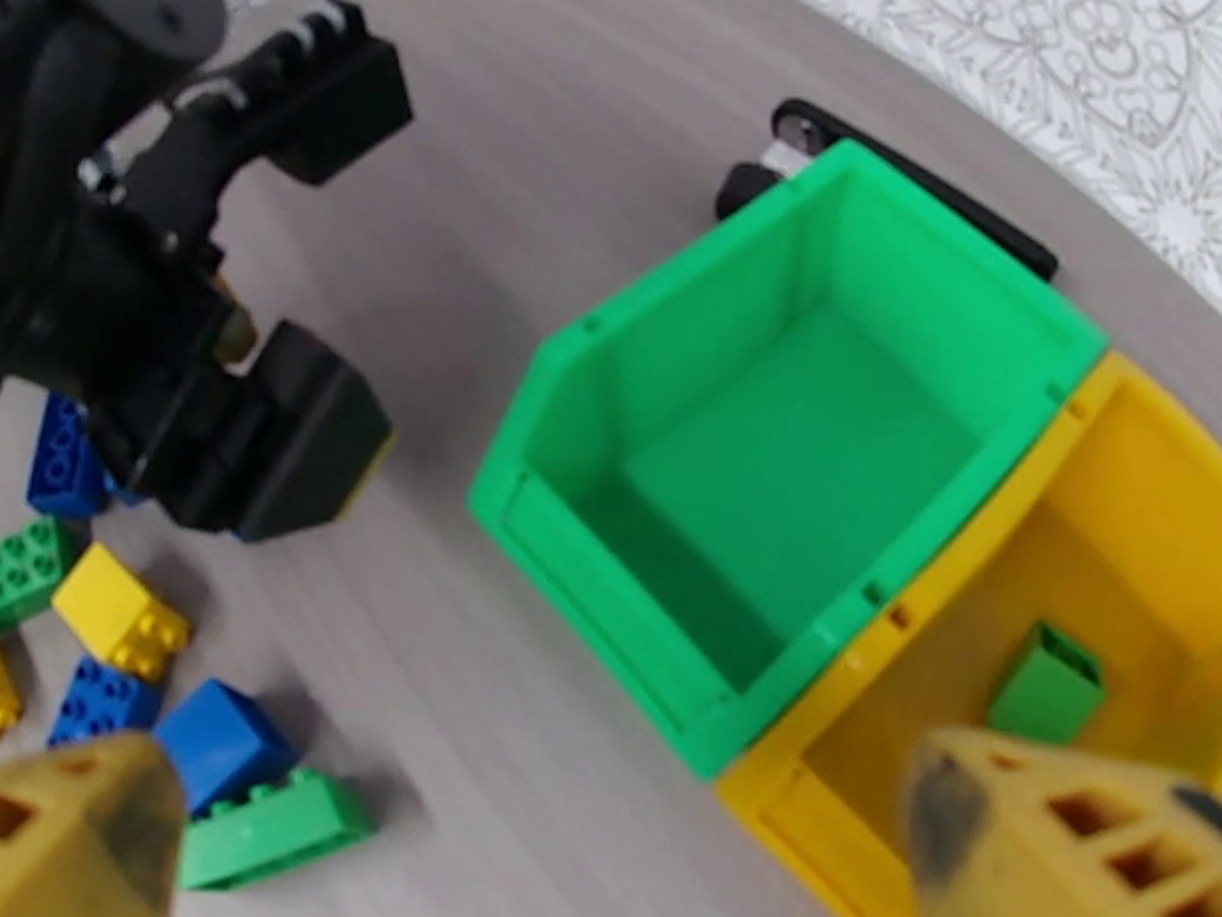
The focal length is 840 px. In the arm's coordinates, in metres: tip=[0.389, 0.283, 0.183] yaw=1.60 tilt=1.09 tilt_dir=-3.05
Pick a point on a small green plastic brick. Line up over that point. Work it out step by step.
Small green plastic brick: pixel (1050, 691)
Spot straight below the gripper: (623, 852)
Error right in the image ≈ 0.139 m
Error up in the image ≈ 0.029 m
Image right, in the arm's axes = (cos(yaw), sin(yaw)) = (cos(1.60), sin(1.60)) = (-0.029, 1.000)
Image up, in the arm's axes = (-sin(yaw), cos(yaw)) = (-1.000, -0.029)
Move = error right × image right + error up × image up = 0.139 × (-0.029, 1.000) + 0.029 × (-1.000, -0.029) = (-0.033, 0.138) m
Goal = tip + move = (0.389, 0.283) + (-0.033, 0.138) = (0.356, 0.421) m
Distance to move = √((-0.033)² + 0.138²) = 0.142 m
Lined up to begin with (within 0.02 m)? 0.142 ≥ 0.02, so no
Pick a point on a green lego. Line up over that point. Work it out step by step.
Green lego: pixel (8, 582)
Spot straight below the gripper: (623, 852)
Error right in the image ≈ -0.251 m
Error up in the image ≈ 0.084 m
Image right, in the arm's axes = (cos(yaw), sin(yaw)) = (cos(1.60), sin(1.60)) = (-0.029, 1.000)
Image up, in the arm's axes = (-sin(yaw), cos(yaw)) = (-1.000, -0.029)
Move = error right × image right + error up × image up = -0.251 × (-0.029, 1.000) + 0.084 × (-1.000, -0.029) = (-0.077, -0.253) m
Goal = tip + move = (0.389, 0.283) + (-0.077, -0.253) = (0.312, 0.030) m
Distance to move = √((-0.077)² + (-0.253)²) = 0.264 m
Lined up to begin with (within 0.02 m)? 0.264 ≥ 0.02, so no
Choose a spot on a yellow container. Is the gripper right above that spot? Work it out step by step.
Yellow container: pixel (1127, 536)
Spot straight below the gripper: (623, 852)
Error right in the image ≈ 0.189 m
Error up in the image ≈ 0.079 m
Image right, in the arm's axes = (cos(yaw), sin(yaw)) = (cos(1.60), sin(1.60)) = (-0.029, 1.000)
Image up, in the arm's axes = (-sin(yaw), cos(yaw)) = (-1.000, -0.029)
Move = error right × image right + error up × image up = 0.189 × (-0.029, 1.000) + 0.079 × (-1.000, -0.029) = (-0.084, 0.187) m
Goal = tip + move = (0.389, 0.283) + (-0.084, 0.187) = (0.305, 0.470) m
Distance to move = √((-0.084)² + 0.187²) = 0.205 m
Lined up (within 0.02 m)? 0.205 ≥ 0.02, so no
